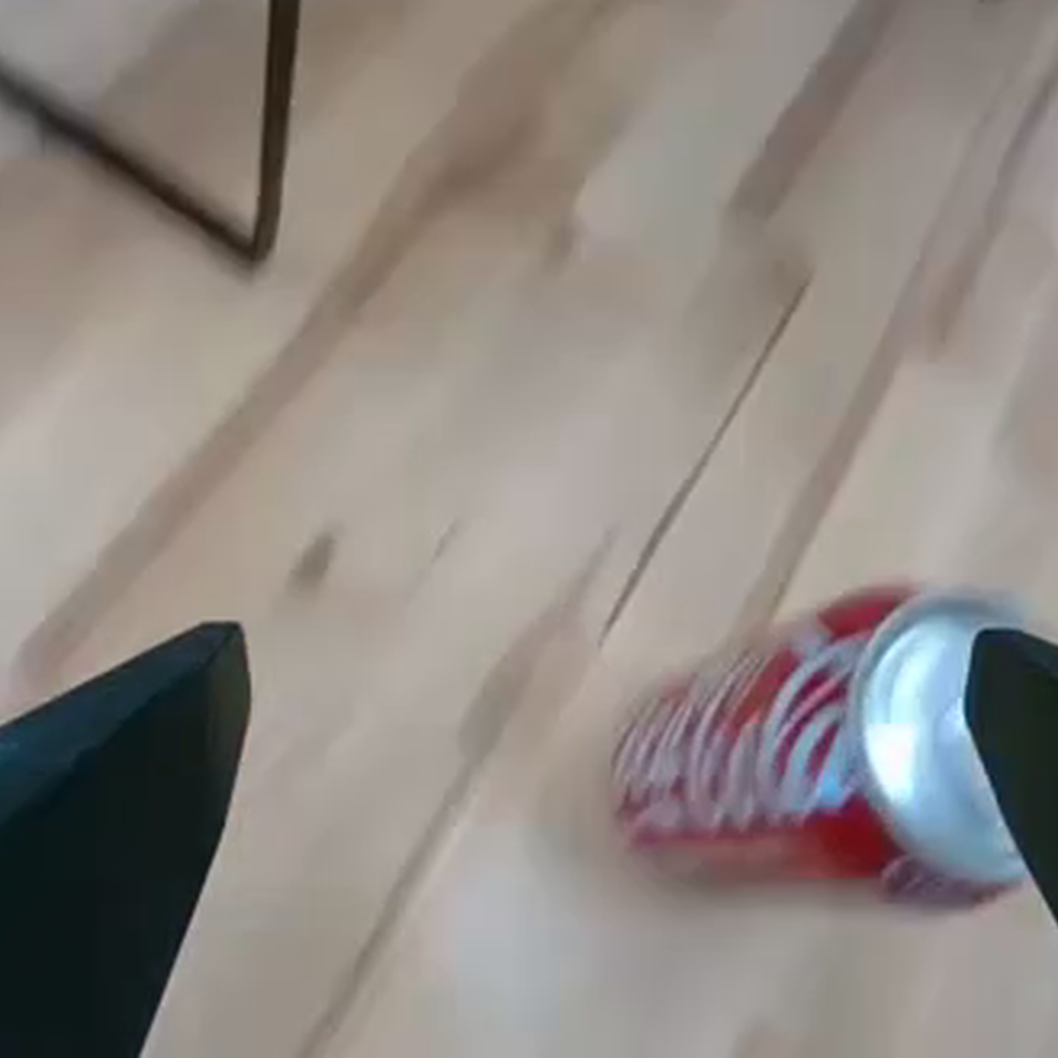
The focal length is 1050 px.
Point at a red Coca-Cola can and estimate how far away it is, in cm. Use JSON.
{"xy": [799, 763], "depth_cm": 20.4}
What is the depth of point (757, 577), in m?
0.340
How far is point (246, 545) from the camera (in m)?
0.308
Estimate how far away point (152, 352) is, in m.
0.320
